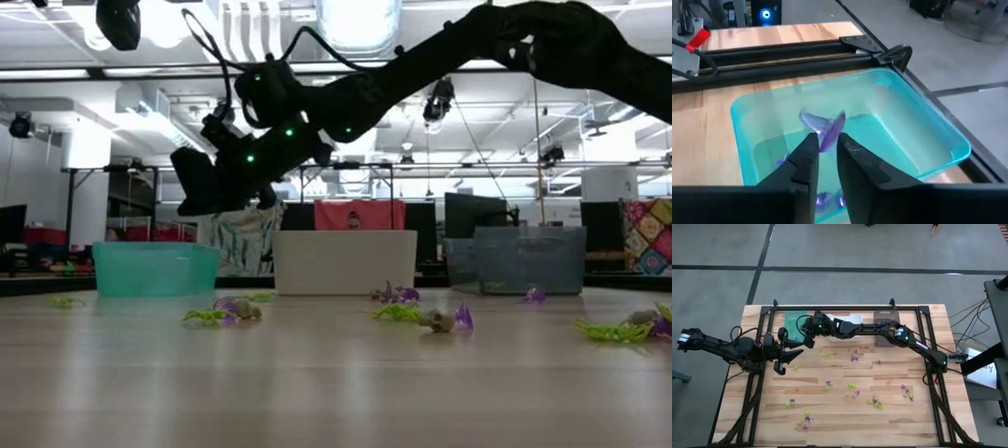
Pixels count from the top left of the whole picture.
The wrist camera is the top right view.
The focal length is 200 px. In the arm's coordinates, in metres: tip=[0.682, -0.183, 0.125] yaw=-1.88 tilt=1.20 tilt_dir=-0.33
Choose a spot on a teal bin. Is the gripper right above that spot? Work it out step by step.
Teal bin: pixel (913, 111)
Where the gripper would land: (816, 220)
Offset right in the image ≈ 0.102 m
Offset up in the image ≈ 0.094 m
Image right, in the arm's axes = (cos(yaw), sin(yaw)) = (cos(-1.88), sin(-1.88)) = (-0.304, -0.953)
Image up, in the arm's axes = (-sin(yaw), cos(yaw)) = (0.953, -0.304)
Move = offset right * image right + offset up * image up = 0.102 * (-0.304, -0.953) + 0.094 * (0.953, -0.304) = (0.059, -0.126) m
Target = tip + move = (0.682, -0.183) + (0.059, -0.126) = (0.741, -0.309) m
Length of the move = sqrt(0.059^2 + (-0.126)^2) = 0.139 m
Lined up (within 0.02 m)? 0.139 >= 0.02, so no
